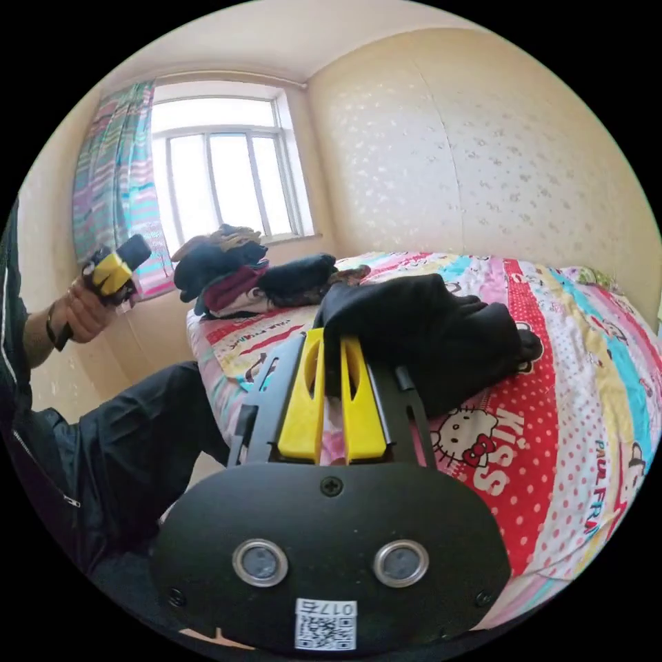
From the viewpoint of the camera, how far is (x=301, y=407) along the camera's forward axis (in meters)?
0.073

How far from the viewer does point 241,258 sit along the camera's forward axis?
2.184 ft

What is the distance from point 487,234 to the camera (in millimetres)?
1115

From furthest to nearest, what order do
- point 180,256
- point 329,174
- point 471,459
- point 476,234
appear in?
point 329,174 > point 476,234 > point 180,256 > point 471,459

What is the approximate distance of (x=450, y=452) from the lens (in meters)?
0.159

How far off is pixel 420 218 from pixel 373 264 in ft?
2.492

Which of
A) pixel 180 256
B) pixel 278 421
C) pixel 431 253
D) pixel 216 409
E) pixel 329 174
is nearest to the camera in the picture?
pixel 278 421

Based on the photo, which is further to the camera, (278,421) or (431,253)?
(431,253)

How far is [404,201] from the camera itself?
1.490 meters

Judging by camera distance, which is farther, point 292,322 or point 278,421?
point 292,322

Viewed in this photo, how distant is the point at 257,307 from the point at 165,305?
1181 mm

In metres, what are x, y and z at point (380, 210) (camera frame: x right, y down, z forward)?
(0.510, -1.298, 1.714)

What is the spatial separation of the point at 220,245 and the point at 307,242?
1.676 metres

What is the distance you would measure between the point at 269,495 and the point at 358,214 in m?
2.354

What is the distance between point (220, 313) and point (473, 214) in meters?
1.895

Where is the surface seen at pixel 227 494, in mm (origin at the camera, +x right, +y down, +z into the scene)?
(-29, 45, 39)

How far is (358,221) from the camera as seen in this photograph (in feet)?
6.403

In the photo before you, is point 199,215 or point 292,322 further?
point 199,215

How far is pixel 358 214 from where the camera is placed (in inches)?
74.91

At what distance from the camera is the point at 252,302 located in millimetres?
719

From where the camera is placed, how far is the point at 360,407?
73 mm

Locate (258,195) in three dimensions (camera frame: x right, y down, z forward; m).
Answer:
(-0.790, -1.543, 1.702)

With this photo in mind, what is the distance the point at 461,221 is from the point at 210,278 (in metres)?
1.821
